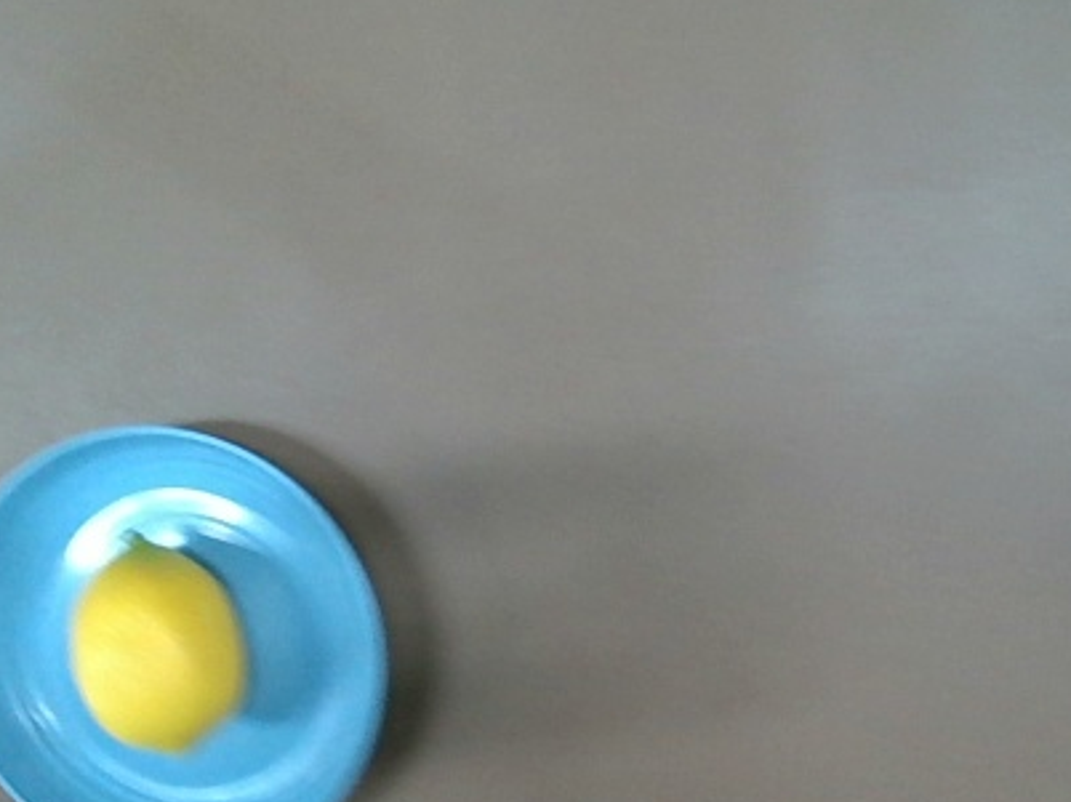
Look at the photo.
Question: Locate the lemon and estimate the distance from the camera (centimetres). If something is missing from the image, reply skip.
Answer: x=158, y=648, 38.7 cm

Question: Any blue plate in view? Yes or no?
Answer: yes

